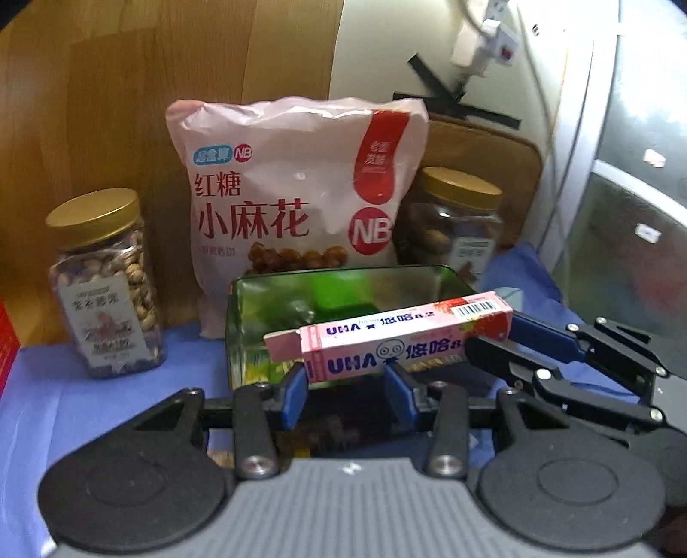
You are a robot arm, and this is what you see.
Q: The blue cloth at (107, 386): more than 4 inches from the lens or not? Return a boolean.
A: true
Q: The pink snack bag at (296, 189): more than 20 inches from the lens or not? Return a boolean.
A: false
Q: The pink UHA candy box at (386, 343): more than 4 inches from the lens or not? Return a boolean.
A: true
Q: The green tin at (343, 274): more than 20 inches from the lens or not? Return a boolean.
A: false
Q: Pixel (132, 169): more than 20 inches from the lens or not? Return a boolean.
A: false
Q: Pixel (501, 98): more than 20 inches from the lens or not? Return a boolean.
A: false
